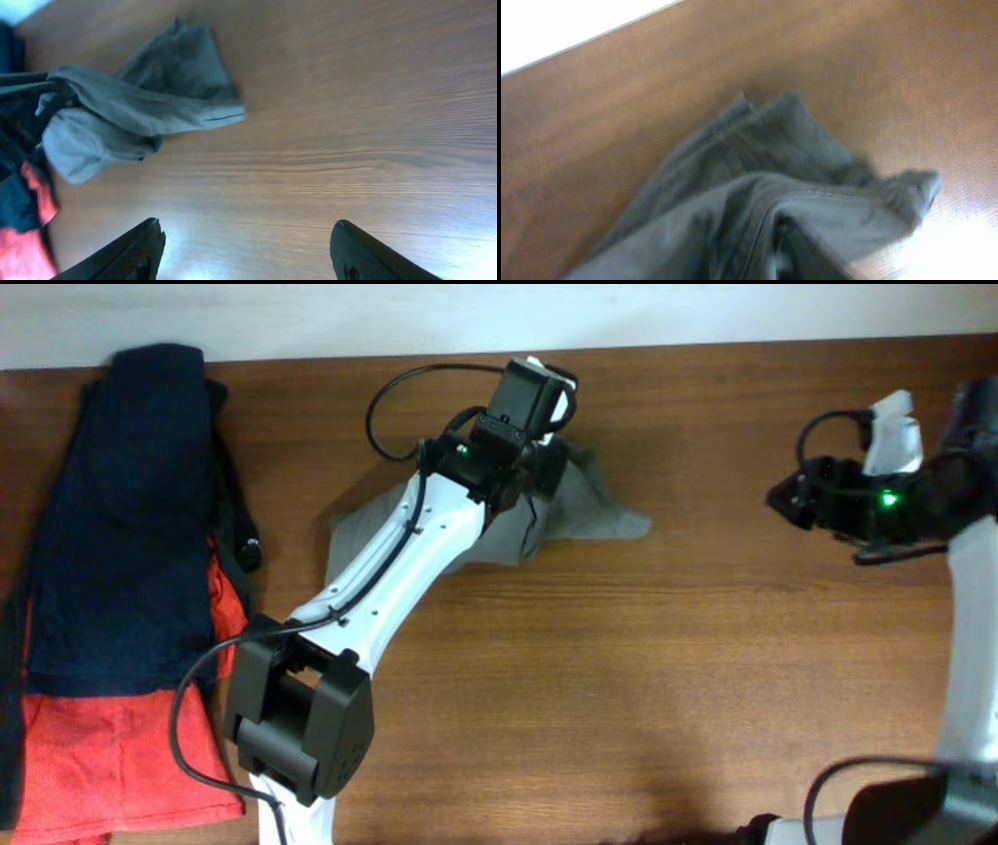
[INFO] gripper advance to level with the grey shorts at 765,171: 14.6 centimeters
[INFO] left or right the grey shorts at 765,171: right
